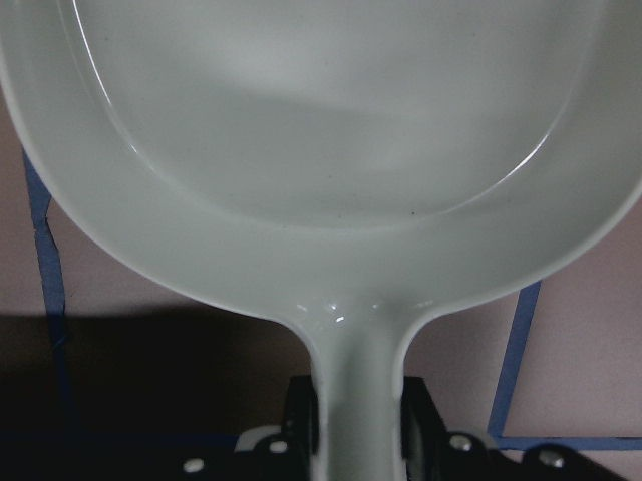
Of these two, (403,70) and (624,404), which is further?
(624,404)

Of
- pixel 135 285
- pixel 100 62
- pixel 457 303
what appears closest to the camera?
pixel 457 303

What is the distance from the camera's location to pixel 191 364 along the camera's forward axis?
245 mm

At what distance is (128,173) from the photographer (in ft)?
0.578

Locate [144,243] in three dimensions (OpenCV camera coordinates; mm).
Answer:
(-58, 1, 153)

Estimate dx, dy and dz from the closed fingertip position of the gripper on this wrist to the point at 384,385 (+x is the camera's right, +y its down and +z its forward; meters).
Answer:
(0.008, -0.012, -0.014)

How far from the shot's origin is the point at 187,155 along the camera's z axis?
19.2cm

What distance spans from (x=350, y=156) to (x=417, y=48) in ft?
0.163

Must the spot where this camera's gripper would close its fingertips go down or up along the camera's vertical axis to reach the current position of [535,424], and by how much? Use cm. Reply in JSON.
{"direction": "down", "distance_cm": 4.9}

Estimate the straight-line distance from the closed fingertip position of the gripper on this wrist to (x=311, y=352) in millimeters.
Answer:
26

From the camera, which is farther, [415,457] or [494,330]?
[494,330]

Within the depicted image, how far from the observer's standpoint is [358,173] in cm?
19.8

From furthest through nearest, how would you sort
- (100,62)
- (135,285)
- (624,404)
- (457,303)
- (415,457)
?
(624,404), (135,285), (100,62), (457,303), (415,457)

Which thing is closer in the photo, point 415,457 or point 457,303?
point 415,457

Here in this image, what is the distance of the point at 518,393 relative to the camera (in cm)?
26.1

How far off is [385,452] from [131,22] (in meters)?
0.175

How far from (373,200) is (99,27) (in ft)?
0.413

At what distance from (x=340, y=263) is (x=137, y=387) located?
142 mm

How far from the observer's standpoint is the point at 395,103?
19.1 centimetres

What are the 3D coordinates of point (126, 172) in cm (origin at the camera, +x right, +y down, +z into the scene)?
(-7.4, -2.5, 17.5)

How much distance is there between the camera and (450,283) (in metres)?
0.166

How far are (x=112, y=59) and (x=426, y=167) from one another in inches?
5.21

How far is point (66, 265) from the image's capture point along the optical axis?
22.3 cm

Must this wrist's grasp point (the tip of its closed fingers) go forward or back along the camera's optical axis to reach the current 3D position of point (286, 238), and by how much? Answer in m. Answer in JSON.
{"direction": "forward", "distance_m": 0.034}

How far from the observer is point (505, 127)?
192 mm

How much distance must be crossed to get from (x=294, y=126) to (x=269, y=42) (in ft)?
0.110

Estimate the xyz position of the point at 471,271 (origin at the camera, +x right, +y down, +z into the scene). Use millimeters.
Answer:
(53, 11, 167)
